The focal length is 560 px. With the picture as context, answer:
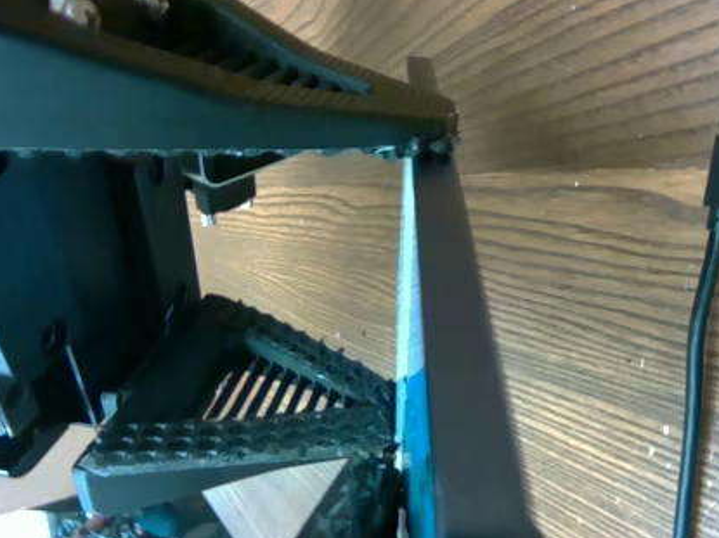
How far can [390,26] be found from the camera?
27.4 cm

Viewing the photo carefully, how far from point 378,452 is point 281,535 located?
0.470 meters

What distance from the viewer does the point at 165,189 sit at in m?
0.158

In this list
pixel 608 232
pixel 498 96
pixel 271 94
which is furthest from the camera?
pixel 498 96

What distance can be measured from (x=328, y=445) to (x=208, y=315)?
0.059 m

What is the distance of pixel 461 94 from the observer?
236 millimetres

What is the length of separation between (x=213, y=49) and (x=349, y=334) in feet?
0.881

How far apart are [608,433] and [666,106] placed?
115 mm

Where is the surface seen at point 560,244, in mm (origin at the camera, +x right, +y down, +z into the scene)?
(75, -9, 201)

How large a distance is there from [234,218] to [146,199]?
37.8cm

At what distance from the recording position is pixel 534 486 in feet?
0.762

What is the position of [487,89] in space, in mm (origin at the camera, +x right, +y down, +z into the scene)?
(52, -73, 223)

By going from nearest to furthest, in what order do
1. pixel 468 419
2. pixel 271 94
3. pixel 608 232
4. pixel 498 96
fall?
1. pixel 468 419
2. pixel 271 94
3. pixel 608 232
4. pixel 498 96

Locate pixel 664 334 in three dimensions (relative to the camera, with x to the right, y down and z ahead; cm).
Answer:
(9.8, 2.1, 16.9)

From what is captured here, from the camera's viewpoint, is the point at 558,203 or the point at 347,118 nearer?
the point at 347,118

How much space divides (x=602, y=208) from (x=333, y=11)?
0.675 feet

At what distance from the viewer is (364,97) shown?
100 millimetres

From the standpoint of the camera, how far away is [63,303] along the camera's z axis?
13.2 cm

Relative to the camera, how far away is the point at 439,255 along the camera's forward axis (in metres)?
0.074

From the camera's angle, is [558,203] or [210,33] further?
[558,203]

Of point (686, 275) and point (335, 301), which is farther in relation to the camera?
point (335, 301)

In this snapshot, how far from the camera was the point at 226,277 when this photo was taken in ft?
1.887

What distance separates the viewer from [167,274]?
164 millimetres
